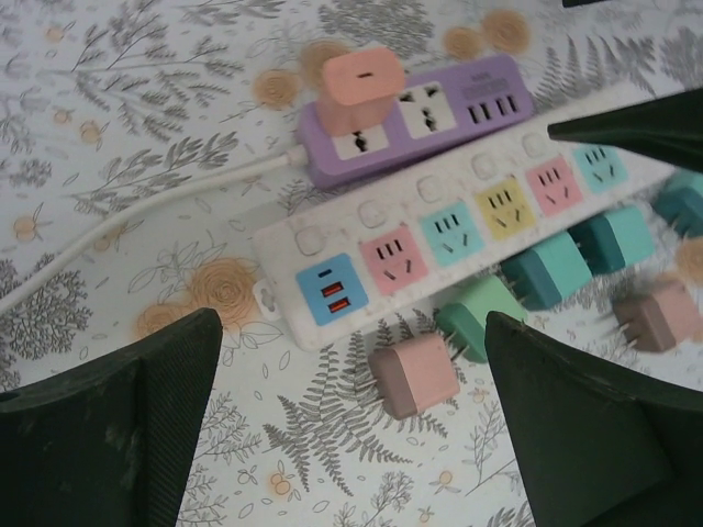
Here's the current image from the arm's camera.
After turning the picture upside down, would the purple socket strip near (439, 116) end up nearer the top edge than the white socket strip near (461, 230)?

No.

Which half of the picture would contain the white socket strip near (461, 230), right or left, after a flip that keeps the left and right edges where they are?

Right.

With pixel rows counted downward from the top edge, which has the smaller row number, the loose pink plug near (415, 372) or the peach-pink plug near (363, 75)?

The peach-pink plug.

